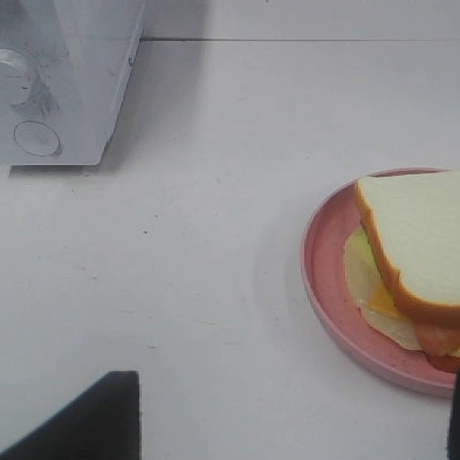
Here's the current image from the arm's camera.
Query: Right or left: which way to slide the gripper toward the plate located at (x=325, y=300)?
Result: Right
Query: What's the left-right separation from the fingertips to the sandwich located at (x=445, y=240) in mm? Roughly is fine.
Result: 111 millimetres right
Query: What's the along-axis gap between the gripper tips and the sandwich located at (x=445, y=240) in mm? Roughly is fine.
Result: 285 millimetres
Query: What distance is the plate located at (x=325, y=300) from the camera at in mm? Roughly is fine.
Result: 427 millimetres
